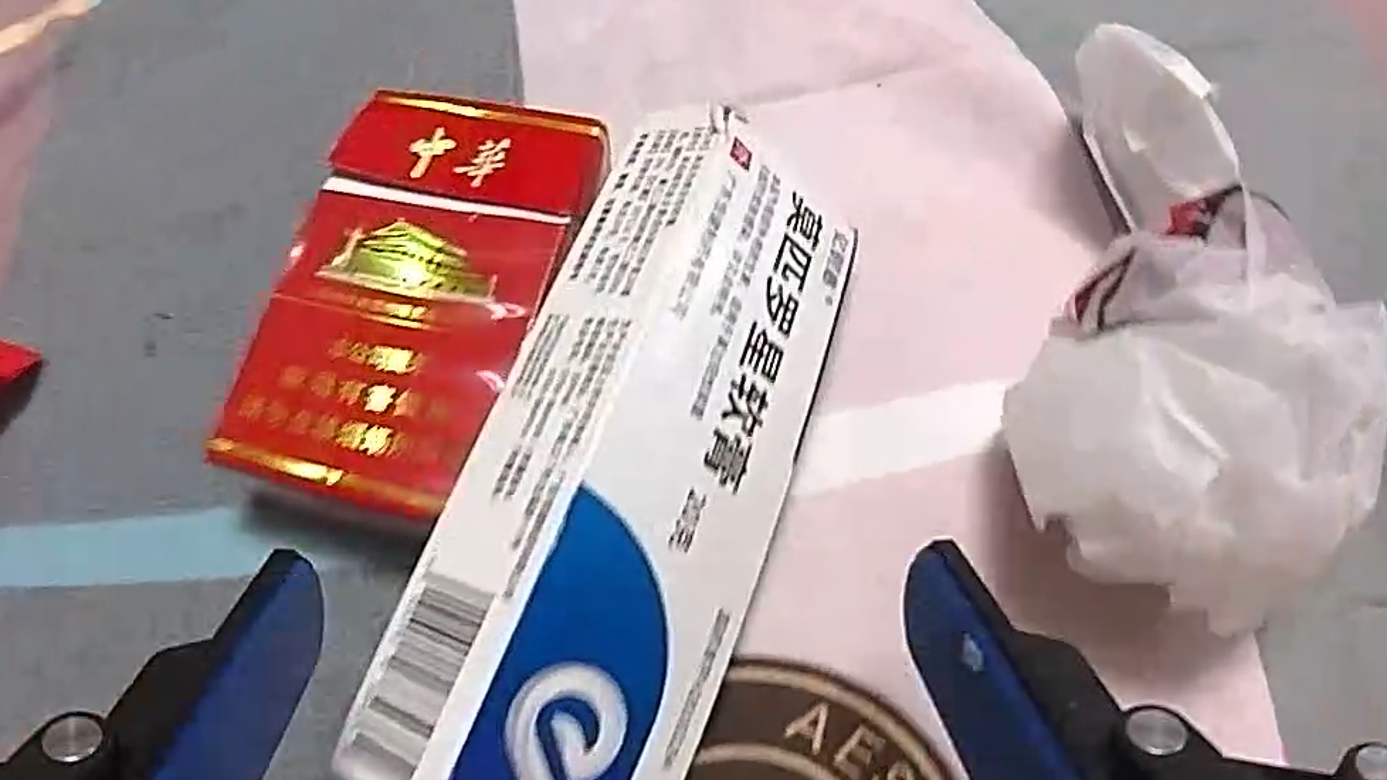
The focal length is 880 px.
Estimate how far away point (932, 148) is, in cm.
19.6
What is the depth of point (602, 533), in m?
0.126
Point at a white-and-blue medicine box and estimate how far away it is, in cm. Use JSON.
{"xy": [606, 485], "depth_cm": 12.8}
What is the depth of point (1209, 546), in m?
0.108
